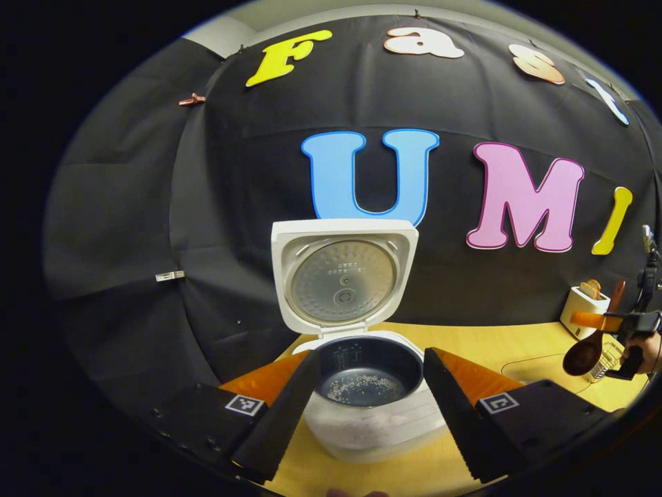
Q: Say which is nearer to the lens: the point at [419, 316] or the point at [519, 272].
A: point at [519, 272]
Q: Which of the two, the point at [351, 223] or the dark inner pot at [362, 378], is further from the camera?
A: dark inner pot at [362, 378]
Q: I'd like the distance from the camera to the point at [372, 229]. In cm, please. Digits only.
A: 32.1
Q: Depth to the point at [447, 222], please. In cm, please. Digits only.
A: 47.2
